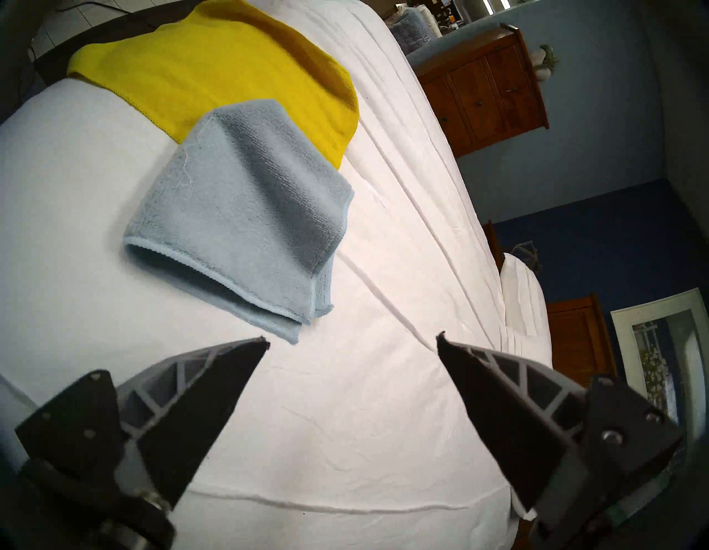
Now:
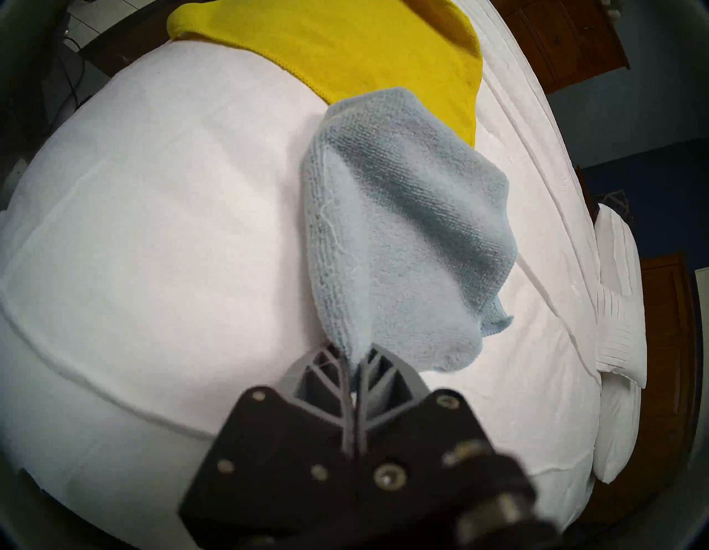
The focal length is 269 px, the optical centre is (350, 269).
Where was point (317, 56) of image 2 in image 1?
[166, 95]
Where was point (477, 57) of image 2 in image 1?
[353, 110]
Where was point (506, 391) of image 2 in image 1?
[346, 416]
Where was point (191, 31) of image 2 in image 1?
[76, 71]
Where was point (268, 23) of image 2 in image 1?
[137, 66]
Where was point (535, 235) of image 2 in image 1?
[406, 273]
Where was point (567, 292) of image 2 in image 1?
[449, 329]
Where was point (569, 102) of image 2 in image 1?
[486, 162]
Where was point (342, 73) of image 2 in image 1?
[186, 111]
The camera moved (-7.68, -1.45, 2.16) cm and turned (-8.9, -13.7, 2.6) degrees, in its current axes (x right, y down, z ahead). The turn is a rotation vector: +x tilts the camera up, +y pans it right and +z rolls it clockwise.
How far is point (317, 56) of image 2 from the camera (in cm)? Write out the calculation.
Same point in image 1: (166, 95)
Lens distortion: too large to triangulate
Depth by eye ≈ 15.1 cm
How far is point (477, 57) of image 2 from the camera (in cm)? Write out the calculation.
Same point in image 1: (353, 110)
Lens distortion: too large to triangulate
Depth by eye ≈ 27.4 cm
